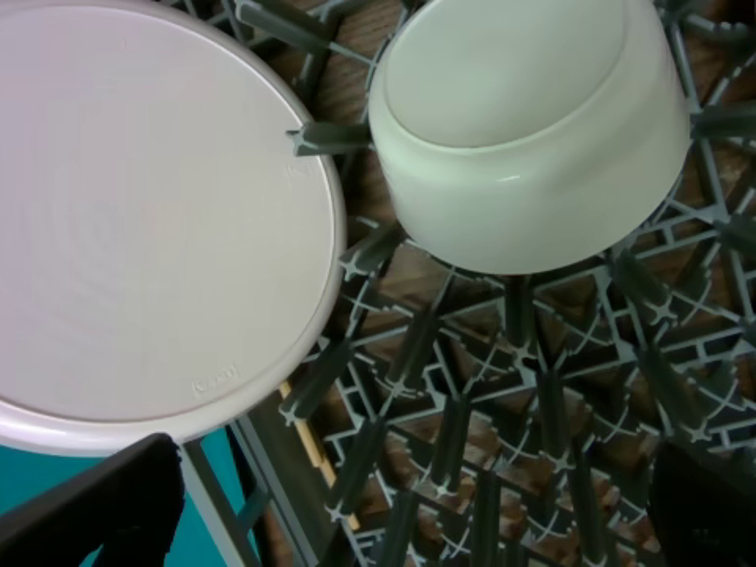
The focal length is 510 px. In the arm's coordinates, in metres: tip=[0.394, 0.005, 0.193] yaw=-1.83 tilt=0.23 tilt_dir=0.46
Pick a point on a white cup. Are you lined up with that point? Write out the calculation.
White cup: pixel (529, 112)
Spot straight below the gripper: (470, 253)
Gap right in the image: about 0.021 m
Gap up in the image: about 0.068 m
Image right, in the arm's axes = (cos(yaw), sin(yaw)) = (cos(-1.83), sin(-1.83)) = (-0.256, -0.967)
Image up, in the arm's axes = (-sin(yaw), cos(yaw)) = (0.967, -0.256)
Move = gap right * image right + gap up * image up = 0.021 * (-0.256, -0.967) + 0.068 * (0.967, -0.256) = (0.060, -0.038) m
Target = tip + move = (0.394, 0.005) + (0.060, -0.038) = (0.454, -0.033) m
Length of the move = sqrt(0.060^2 + (-0.038)^2) = 0.071 m
Lined up (within 0.02 m)? 0.071 >= 0.02, so no
